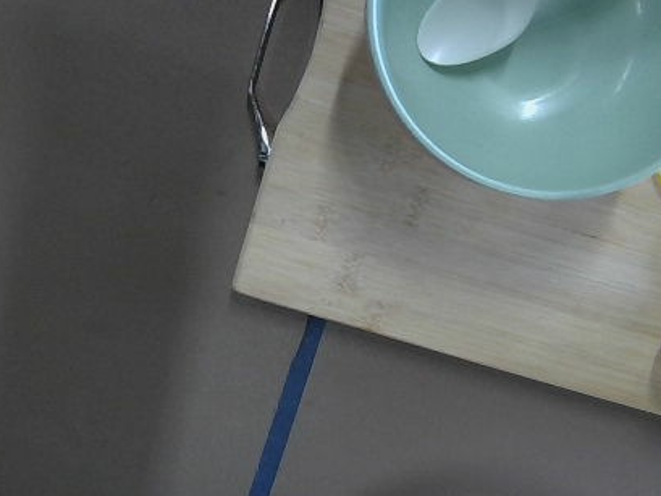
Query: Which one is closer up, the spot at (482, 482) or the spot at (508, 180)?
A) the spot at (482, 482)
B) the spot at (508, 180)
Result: B
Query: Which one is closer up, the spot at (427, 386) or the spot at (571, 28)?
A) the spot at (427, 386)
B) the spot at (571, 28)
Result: B
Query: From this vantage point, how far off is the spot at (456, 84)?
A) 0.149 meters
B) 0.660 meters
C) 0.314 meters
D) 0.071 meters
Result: C
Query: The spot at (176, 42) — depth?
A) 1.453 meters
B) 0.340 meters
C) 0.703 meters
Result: B
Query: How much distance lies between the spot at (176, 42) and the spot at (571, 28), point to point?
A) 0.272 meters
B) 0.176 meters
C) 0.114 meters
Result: B
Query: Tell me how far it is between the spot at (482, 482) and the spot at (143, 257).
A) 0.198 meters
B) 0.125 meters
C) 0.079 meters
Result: A
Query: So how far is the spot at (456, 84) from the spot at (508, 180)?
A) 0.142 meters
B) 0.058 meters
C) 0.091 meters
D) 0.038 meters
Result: B
